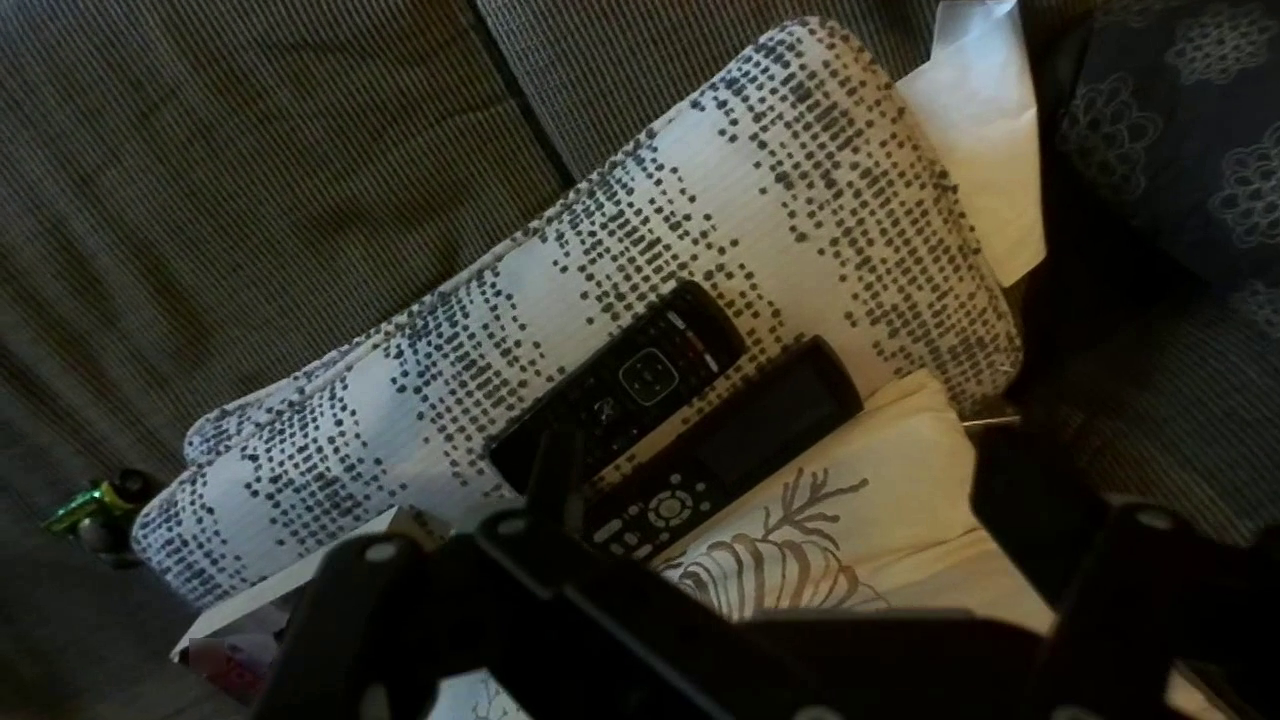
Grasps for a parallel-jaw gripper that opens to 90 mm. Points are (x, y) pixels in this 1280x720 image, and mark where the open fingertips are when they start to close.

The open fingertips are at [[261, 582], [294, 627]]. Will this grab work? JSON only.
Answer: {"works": true}

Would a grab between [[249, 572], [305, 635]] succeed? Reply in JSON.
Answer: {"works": true}

